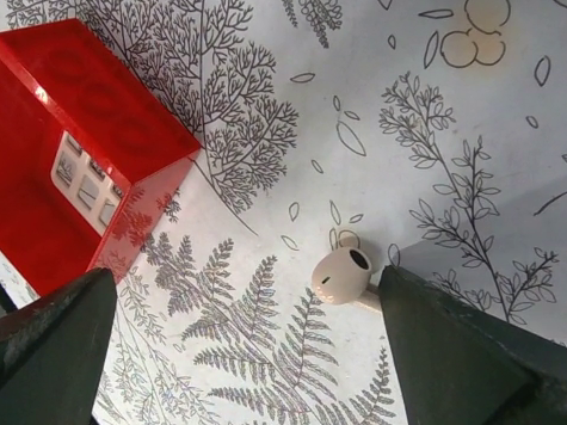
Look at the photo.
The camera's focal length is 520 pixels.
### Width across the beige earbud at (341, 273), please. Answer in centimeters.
1.7cm wide.

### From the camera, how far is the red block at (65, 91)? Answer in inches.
I'd say 6.1in.

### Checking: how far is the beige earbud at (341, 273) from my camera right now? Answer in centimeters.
It's roughly 14.8cm from the lens.

